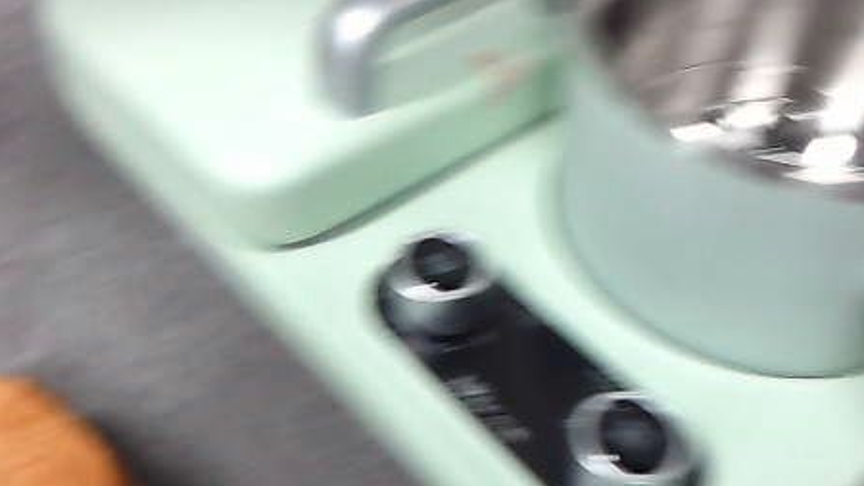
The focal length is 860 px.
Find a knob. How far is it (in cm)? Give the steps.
Location: (440, 296)
Edges: (427, 234), (448, 338)
Apparent span = sqrt((448 - 427)^2 + (338 - 234)^2) = 106 px
True span: about 3.7 cm
Distance from the camera = focal length * true span / apparent span = 860 * 3.7 / 106 = 30.0 cm
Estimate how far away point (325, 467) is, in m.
0.323
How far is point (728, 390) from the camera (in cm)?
29.0
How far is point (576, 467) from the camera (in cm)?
25.5
